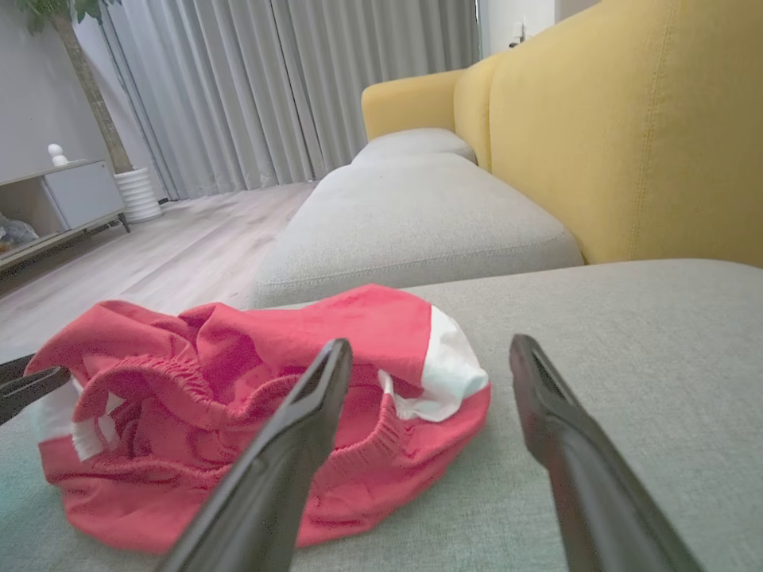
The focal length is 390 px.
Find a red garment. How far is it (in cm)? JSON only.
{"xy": [186, 378], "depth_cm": 19.8}
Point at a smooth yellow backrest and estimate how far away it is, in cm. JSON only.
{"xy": [676, 102], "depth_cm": 46.8}
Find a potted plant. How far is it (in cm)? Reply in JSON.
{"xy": [140, 209], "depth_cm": 287.3}
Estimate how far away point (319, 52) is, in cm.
310.4
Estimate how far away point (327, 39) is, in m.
3.066
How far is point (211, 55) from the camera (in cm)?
307.2
